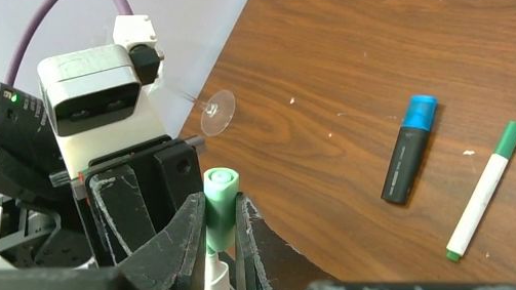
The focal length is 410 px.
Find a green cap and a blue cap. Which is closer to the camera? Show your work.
Green cap: pixel (514, 130), depth ≈ 32.0 cm
Blue cap: pixel (420, 113), depth ≈ 37.5 cm
Comparison: 32.0 < 37.5
Closer to the camera: green cap
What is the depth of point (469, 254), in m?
0.32
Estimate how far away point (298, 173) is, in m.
0.48
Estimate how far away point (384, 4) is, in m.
0.47
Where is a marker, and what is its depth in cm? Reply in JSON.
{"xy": [498, 163], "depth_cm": 32.1}
